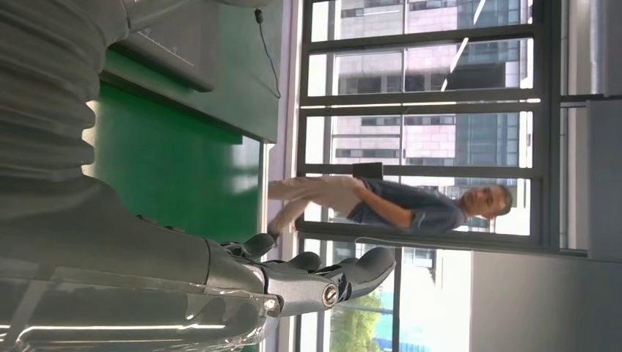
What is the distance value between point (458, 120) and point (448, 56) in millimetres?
562

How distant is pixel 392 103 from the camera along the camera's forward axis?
274.7 cm

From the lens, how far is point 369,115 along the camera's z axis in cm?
281.3

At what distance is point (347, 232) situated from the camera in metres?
2.69

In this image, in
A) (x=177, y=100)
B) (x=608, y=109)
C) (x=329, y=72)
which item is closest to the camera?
(x=177, y=100)

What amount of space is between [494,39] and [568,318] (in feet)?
6.94

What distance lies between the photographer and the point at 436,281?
2.44 metres

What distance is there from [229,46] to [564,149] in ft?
8.75

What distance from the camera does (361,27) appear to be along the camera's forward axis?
9.632 ft

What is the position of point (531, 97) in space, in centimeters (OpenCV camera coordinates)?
(169.9, -63.6, 239.9)

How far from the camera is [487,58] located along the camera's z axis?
2.55m

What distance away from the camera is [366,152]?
2.79 metres

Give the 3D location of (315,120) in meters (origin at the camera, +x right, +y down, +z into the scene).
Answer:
(0.048, -0.557, 2.963)

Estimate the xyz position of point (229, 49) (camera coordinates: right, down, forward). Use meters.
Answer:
(-0.143, -0.231, 0.556)

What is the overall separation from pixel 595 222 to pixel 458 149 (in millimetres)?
998

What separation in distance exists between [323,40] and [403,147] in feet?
4.28

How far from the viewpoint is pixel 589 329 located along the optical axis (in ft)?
6.50

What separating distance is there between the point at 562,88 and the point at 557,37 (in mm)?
410

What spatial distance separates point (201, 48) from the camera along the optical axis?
438 mm

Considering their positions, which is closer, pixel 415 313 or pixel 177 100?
pixel 177 100

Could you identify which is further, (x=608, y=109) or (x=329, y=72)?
(x=329, y=72)

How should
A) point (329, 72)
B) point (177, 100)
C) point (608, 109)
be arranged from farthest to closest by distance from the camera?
point (329, 72) → point (608, 109) → point (177, 100)

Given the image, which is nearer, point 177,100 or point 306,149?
point 177,100
